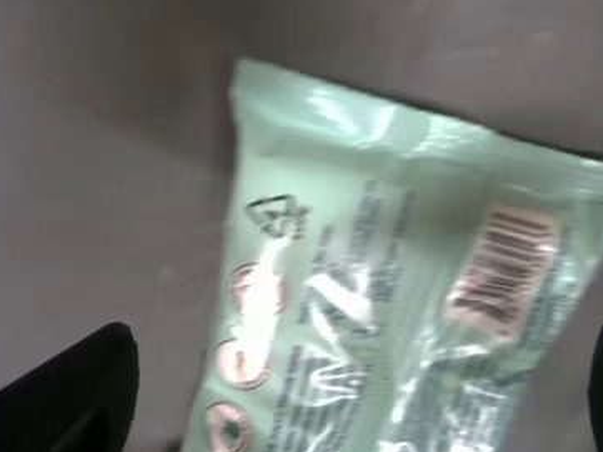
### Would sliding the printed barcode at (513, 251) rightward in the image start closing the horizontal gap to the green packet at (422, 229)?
No

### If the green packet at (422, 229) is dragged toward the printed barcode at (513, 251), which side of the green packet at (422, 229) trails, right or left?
Left

